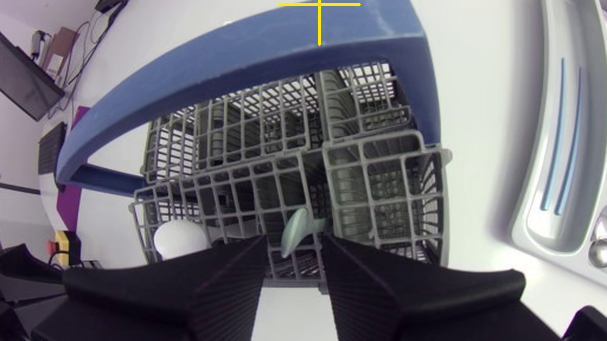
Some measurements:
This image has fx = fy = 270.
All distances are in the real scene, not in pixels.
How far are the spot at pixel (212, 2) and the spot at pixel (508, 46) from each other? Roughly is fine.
Approximately 47 cm.
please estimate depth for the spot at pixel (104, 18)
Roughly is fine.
Approximately 73 cm.
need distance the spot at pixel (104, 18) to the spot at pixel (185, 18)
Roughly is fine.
Approximately 70 cm.
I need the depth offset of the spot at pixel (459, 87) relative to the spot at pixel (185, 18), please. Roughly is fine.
Approximately -20 cm.
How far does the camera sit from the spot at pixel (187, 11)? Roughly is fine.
Approximately 44 cm.
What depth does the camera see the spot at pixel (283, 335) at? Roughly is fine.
Approximately 26 cm.
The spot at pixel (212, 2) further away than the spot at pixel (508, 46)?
Yep.
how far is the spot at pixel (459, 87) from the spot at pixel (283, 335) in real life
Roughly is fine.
Approximately 32 cm.
